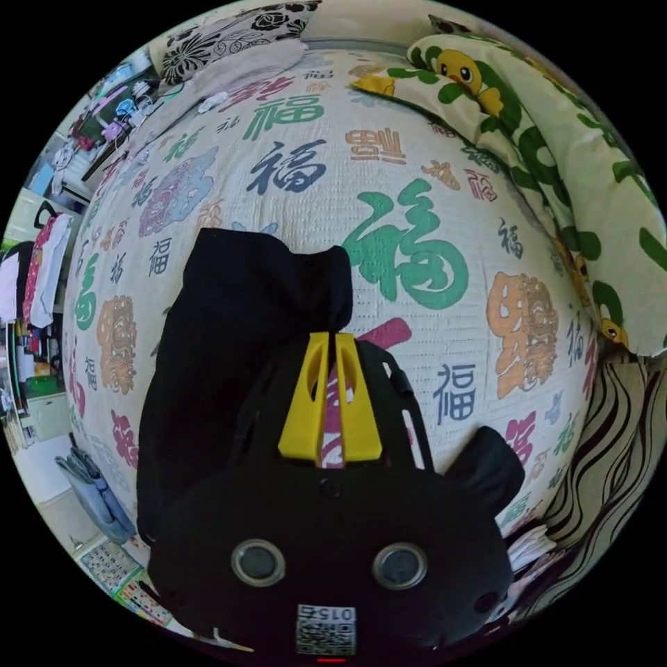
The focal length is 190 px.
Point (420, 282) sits 16 centimeters from the camera.
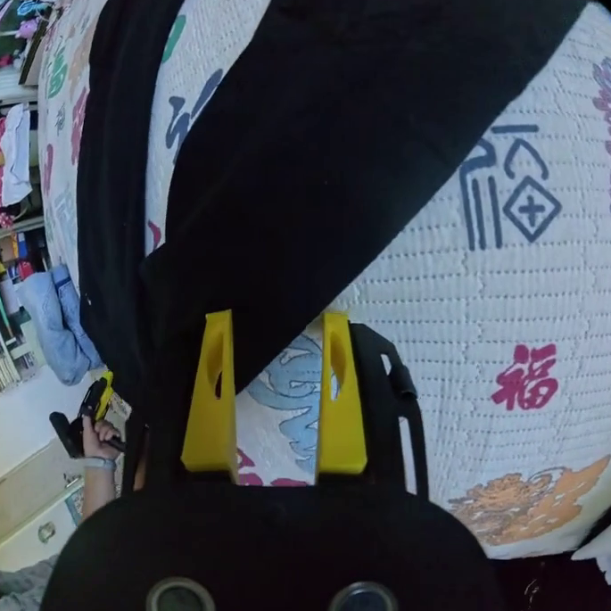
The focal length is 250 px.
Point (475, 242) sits 9 centimeters from the camera.
